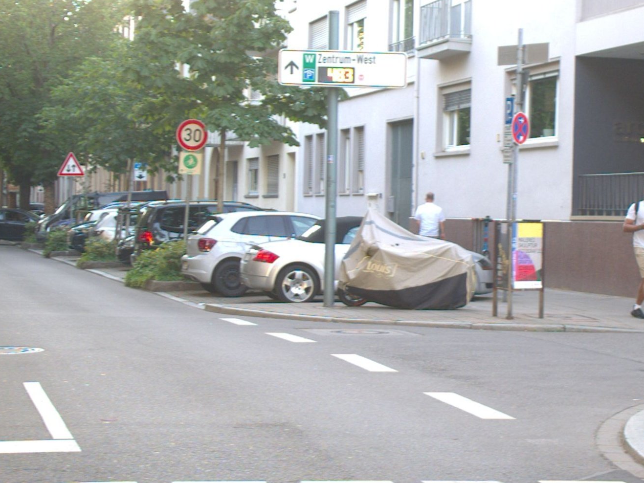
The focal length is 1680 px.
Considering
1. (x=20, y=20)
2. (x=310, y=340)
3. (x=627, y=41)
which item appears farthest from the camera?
(x=20, y=20)

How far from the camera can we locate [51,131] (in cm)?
6344

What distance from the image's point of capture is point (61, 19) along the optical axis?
62.6 meters

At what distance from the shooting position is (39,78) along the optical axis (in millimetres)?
66012

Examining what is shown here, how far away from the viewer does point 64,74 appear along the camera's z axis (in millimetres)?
62218

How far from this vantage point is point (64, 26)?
64.6 meters

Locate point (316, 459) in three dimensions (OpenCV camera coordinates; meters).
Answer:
(-0.04, 1.29, 9.98)

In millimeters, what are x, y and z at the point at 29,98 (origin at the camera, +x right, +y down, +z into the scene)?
(-11129, -5380, 63530)

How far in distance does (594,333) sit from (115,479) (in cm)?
1253

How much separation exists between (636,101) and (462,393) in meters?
16.4

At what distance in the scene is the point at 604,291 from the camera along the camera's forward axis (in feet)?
91.3

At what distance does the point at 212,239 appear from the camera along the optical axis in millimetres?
28076

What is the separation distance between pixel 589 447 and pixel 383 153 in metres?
31.0

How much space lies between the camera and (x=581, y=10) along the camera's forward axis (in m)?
29.0

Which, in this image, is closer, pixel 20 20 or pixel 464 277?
pixel 464 277

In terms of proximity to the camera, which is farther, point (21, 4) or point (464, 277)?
point (21, 4)

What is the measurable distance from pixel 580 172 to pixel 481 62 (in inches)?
233

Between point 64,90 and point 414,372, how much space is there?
49.6 meters

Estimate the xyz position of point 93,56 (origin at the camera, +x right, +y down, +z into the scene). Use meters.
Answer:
(-8.81, -7.06, 64.44)

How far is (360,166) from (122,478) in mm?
35381

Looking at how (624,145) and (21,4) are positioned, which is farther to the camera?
(21,4)

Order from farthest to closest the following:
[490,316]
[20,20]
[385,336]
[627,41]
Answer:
[20,20] > [627,41] > [490,316] > [385,336]

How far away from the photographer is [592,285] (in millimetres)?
28374
